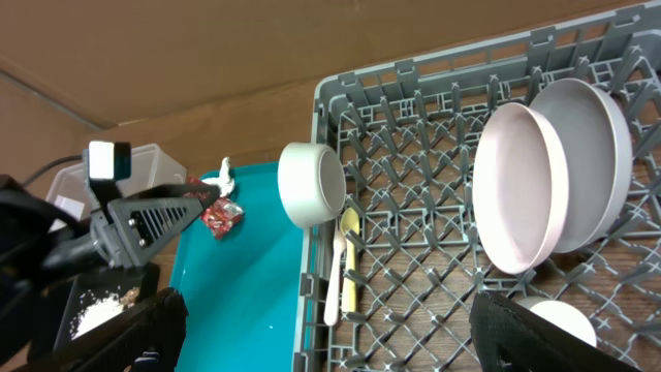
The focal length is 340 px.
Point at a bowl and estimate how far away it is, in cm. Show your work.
Position in the image: (579, 109)
Endpoints: (572, 78), (599, 236)
Size in the image = √((599 − 572)² + (236 − 78)²) = 160 px
Physical size ≈ 15.5 cm
Depth = focal length × physical size / size in the image = 340 × 15.5 / 160 = 32.9 cm
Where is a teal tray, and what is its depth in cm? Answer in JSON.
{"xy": [234, 278], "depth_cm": 59.3}
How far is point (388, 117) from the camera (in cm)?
55.2
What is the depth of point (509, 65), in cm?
50.3
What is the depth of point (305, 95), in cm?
71.8
